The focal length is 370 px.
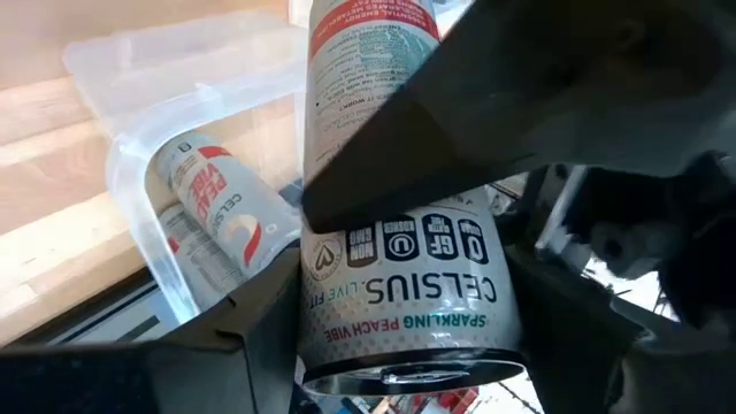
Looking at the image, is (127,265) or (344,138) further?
(127,265)

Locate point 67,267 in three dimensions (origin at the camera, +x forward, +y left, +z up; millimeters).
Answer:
(293, 233, -49)

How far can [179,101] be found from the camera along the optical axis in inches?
5.71

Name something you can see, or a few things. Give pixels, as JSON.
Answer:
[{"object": "red-and-white can", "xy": [213, 197]}]

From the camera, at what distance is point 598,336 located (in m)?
0.06

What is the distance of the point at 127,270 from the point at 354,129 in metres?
0.33

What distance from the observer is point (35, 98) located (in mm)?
226

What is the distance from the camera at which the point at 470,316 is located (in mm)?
78

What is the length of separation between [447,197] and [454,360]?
3.4 cm

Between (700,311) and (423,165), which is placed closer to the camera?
(423,165)

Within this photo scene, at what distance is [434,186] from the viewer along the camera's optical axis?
80 millimetres

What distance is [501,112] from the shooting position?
7.7cm

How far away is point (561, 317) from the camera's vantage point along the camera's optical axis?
0.245 ft

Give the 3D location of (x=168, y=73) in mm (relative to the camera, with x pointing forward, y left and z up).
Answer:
(278, 145, 98)

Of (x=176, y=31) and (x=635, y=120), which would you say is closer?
(x=635, y=120)

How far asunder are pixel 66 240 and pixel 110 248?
0.117 feet

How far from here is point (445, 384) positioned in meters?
0.10

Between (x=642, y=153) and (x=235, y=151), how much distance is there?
345 millimetres
